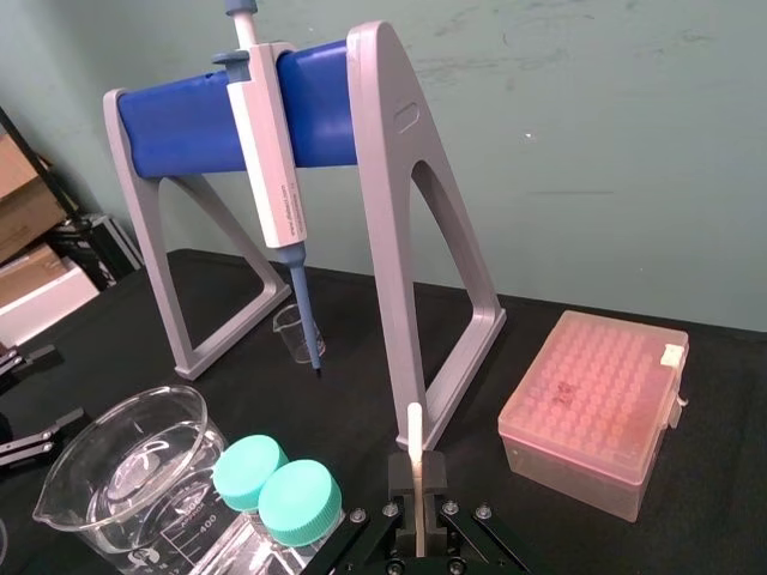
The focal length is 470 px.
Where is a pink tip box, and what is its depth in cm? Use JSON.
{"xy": [599, 409], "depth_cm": 28.0}
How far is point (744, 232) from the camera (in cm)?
57.8
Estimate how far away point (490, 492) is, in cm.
31.3
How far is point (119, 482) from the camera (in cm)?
27.0
